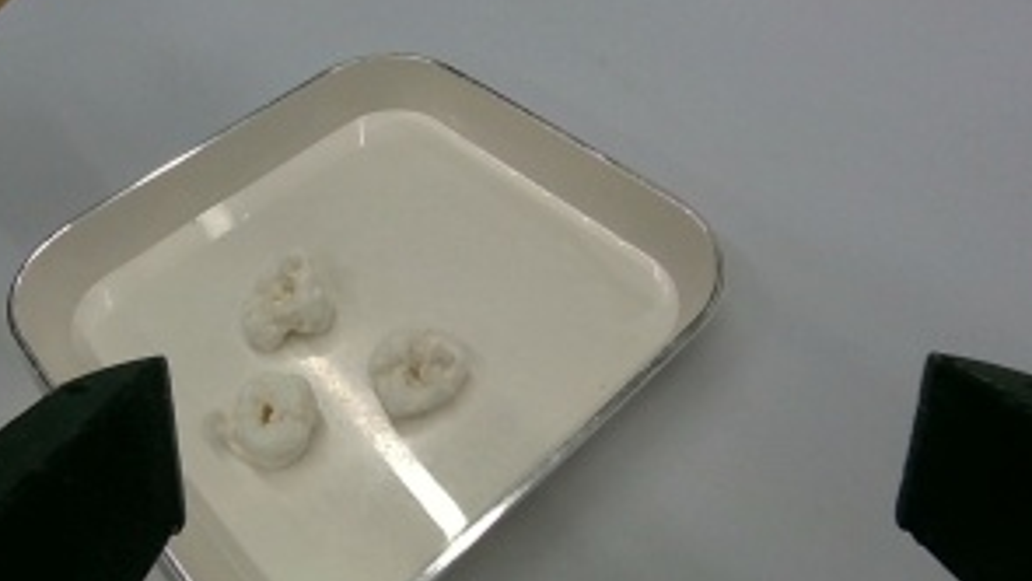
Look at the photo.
Does the white puff at column 421, row 358 have a width above 4 centimetres? (yes/no) -> no
For moving the white puff at column 421, row 358 to the white rectangular tray at column 477, row 232, state the direction in the image: up or down. -> up
